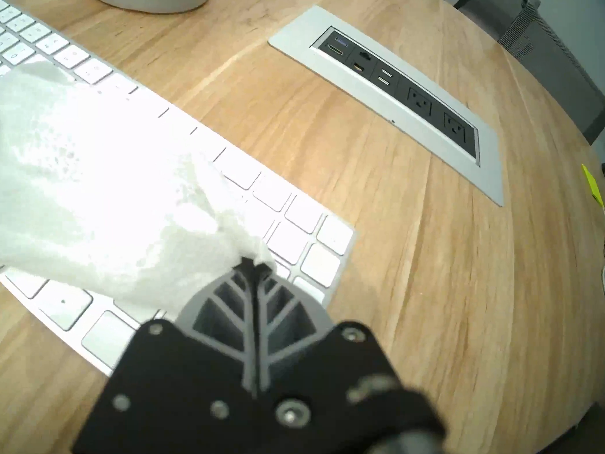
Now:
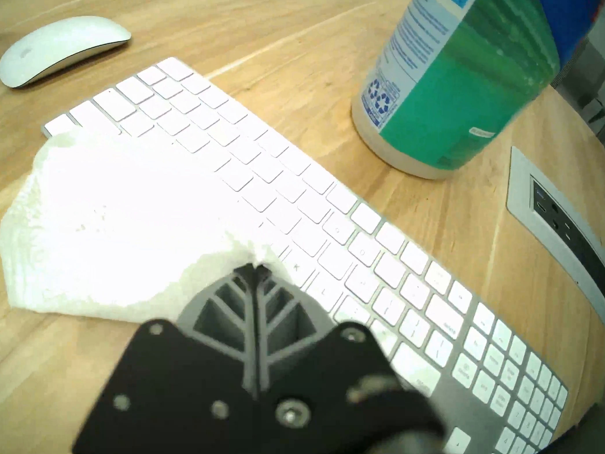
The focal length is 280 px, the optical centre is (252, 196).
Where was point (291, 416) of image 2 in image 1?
on the gripper
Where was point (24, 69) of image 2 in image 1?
out of view
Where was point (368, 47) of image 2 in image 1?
out of view
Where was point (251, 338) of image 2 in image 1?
on the gripper
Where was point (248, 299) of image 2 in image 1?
on the gripper
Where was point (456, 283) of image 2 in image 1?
[120, 77]
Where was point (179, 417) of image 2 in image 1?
on the gripper
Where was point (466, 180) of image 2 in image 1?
[214, 18]
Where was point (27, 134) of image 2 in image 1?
out of view
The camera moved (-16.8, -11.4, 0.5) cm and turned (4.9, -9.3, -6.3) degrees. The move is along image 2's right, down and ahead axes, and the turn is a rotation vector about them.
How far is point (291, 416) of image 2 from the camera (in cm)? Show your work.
Match in image 1: it moves with the camera, so can't triangulate
Depth by eye ≈ 4.8 cm
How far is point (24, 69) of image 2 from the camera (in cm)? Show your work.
Match in image 1: out of view, so can't triangulate
Depth by eye ≈ 18.0 cm
